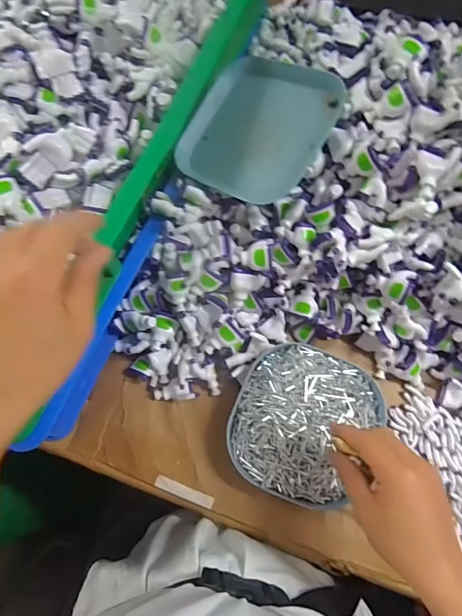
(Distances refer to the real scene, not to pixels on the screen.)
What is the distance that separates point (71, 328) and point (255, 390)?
0.226 meters

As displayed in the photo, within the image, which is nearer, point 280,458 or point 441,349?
point 280,458

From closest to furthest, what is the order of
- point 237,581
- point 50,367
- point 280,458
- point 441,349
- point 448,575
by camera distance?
point 50,367
point 448,575
point 237,581
point 280,458
point 441,349

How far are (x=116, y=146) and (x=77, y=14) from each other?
12.4cm

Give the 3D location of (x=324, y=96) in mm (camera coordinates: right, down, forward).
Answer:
(87, -195, 372)

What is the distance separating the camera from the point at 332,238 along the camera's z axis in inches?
14.51

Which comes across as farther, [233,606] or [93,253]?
[233,606]

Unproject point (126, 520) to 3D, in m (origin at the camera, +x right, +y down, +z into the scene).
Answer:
(-0.129, 0.262, 0.497)

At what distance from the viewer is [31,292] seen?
0.641 ft

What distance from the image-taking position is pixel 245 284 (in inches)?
15.56

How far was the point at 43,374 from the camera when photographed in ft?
0.690

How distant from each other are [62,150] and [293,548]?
42.1 cm

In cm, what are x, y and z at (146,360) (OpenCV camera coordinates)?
(-8.8, 5.5, 42.0)

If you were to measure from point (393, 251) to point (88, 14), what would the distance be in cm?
35.0

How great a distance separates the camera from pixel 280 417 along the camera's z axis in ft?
1.249

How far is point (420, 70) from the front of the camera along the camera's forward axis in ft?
1.159

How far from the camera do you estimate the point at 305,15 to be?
1.543 ft

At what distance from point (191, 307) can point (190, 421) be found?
0.118 m

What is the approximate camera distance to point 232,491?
0.404 m

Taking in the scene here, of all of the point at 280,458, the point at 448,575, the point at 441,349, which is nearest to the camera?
the point at 448,575

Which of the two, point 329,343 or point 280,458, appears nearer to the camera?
point 280,458

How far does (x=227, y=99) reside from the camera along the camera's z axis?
0.415 metres

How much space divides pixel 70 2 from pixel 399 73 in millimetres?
299
